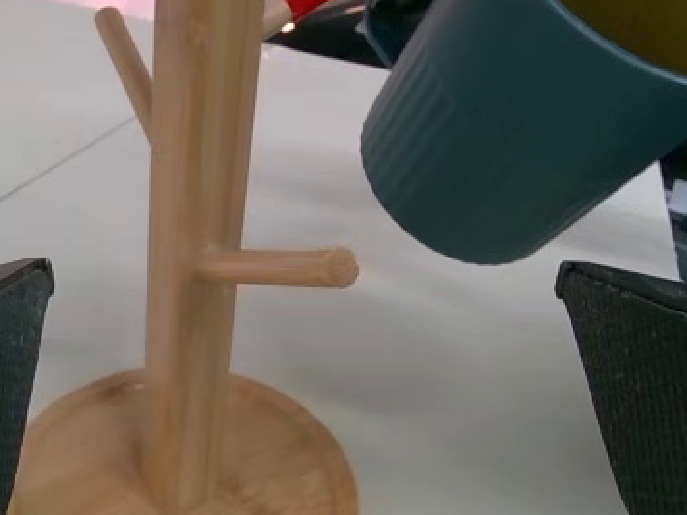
At which pixel can you see the short low peg, and how far away, in m?
(286, 269), 0.17 m
Judging from the image, how far is point (211, 234) from point (0, 242) in m? Roughly is fine. Number only.
0.24
